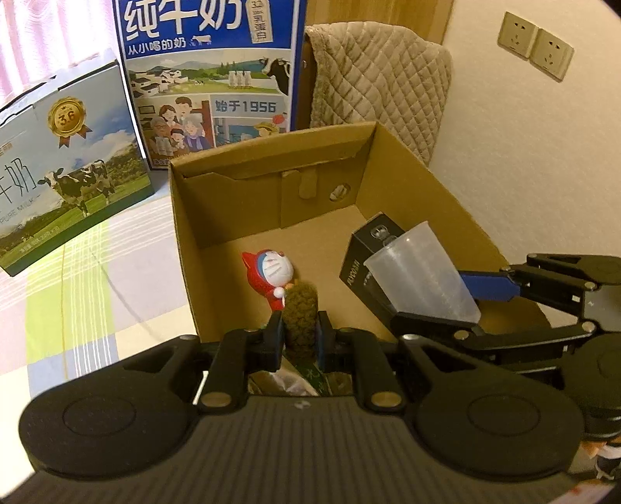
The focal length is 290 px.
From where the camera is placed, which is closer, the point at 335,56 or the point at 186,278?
the point at 186,278

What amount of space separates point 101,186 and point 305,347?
334mm

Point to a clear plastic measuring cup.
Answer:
(419, 275)

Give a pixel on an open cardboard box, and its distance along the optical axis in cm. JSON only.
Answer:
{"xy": [217, 240], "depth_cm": 32.2}

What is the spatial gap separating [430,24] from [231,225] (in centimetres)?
62.1

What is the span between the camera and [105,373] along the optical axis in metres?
0.059

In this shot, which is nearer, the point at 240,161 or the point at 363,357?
the point at 363,357

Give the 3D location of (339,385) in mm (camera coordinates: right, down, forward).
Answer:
(29, 107, 205)

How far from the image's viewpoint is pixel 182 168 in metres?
0.227

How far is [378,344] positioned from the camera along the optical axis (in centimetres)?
8.9

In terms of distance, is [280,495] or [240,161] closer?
[280,495]

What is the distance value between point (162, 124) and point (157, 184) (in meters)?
0.092

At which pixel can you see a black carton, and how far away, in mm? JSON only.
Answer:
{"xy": [365, 248], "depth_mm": 247}

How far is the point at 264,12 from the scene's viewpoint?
0.223m

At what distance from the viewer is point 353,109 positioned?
482mm

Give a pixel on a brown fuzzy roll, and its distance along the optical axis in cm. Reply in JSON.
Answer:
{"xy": [300, 314], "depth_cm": 13.1}

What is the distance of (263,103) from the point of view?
1.035ft

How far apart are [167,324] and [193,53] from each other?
0.300 meters

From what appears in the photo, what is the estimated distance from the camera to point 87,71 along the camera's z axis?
0.648 feet

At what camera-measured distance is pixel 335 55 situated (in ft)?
1.251

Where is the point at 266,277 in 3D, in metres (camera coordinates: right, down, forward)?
(-0.033, 0.027, 0.263)

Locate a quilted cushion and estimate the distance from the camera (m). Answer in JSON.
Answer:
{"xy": [376, 77], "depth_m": 0.455}
